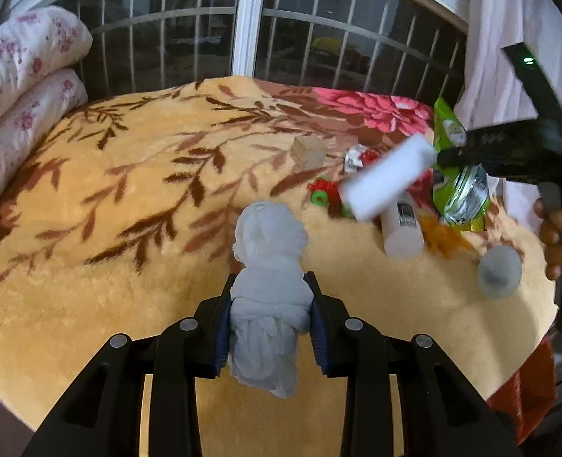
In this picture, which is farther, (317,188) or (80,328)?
(317,188)

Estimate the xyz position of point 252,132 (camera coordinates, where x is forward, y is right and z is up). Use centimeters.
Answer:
(37.0, -4.6, 16.0)

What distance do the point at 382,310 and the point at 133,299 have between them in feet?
0.68

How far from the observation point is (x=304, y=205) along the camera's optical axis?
0.28 m

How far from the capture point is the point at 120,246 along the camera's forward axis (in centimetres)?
19.3

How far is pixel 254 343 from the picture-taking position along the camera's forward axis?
0.08m

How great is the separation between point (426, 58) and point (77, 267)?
3.372 ft

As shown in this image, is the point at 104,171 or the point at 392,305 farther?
the point at 104,171

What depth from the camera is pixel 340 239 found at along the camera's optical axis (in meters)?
0.26

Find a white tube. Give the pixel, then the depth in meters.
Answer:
(402,227), 0.221 meters

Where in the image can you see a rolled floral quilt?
[12,87]

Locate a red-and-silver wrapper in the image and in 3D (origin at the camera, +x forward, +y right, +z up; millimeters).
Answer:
(359,156), at (324, 116, 105)

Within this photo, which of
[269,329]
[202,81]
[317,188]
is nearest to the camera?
[269,329]

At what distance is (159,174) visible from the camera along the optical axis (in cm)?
26.3

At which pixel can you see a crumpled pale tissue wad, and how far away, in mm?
(268, 265), 102 mm

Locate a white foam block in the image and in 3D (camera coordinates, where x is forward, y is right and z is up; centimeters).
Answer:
[386, 176], at (18.9, 9.2, 4.4)

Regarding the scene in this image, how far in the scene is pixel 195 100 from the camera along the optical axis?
16.74 inches

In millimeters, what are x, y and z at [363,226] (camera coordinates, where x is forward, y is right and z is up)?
(277, 100, 2)

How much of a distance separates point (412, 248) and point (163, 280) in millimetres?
247

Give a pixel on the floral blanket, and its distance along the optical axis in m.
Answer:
(116,212), 0.220 m

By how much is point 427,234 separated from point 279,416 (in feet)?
0.89

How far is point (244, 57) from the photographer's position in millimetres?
457

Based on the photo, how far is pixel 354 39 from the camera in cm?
53.1
